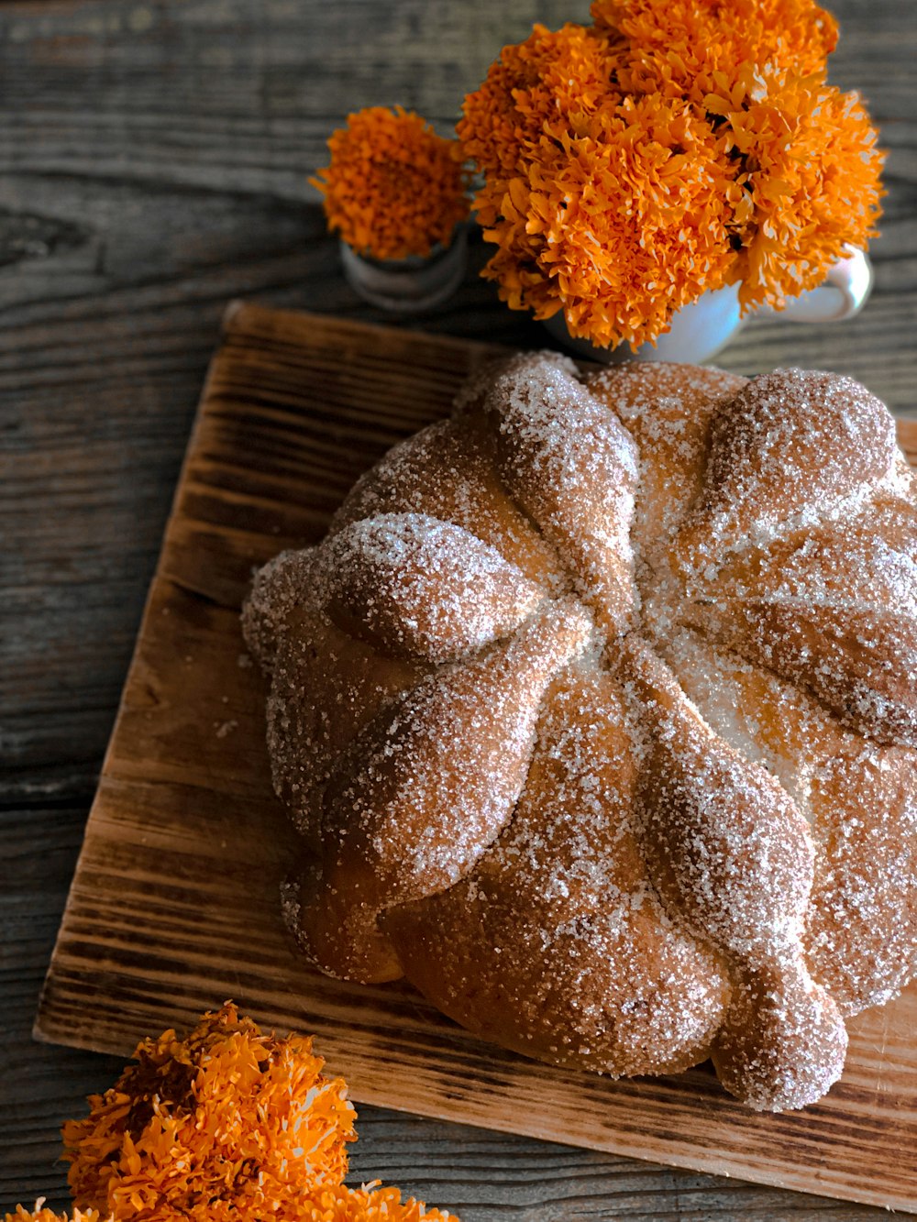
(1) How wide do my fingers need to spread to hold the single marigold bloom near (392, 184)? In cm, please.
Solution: 5.6
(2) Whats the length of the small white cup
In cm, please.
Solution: 11.2
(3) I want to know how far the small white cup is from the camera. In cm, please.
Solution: 60.3
